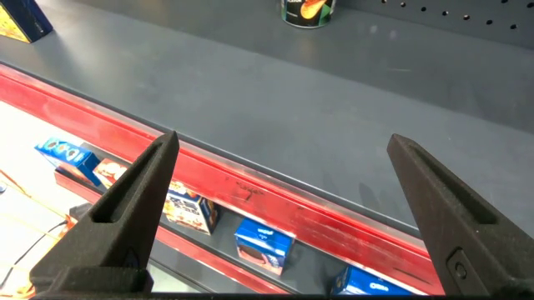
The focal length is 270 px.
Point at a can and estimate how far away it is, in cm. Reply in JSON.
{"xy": [306, 13], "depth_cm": 31.9}
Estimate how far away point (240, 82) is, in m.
0.26
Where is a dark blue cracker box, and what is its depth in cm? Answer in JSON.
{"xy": [264, 244], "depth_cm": 39.5}
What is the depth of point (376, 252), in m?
0.19
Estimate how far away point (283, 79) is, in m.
0.27
